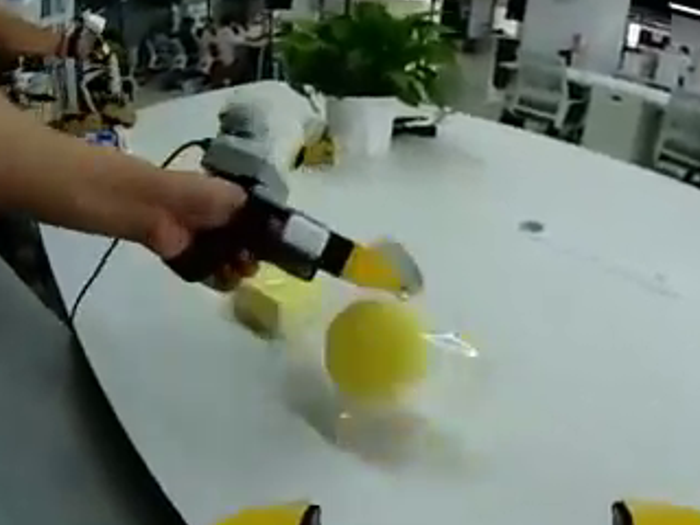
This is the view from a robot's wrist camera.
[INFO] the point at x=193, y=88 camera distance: 5.593 meters.
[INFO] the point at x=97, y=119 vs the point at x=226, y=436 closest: The point at x=226, y=436.
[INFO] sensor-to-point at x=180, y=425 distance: 0.361 meters.
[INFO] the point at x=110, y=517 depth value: 0.284 meters.
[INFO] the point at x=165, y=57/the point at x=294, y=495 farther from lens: The point at x=165, y=57.
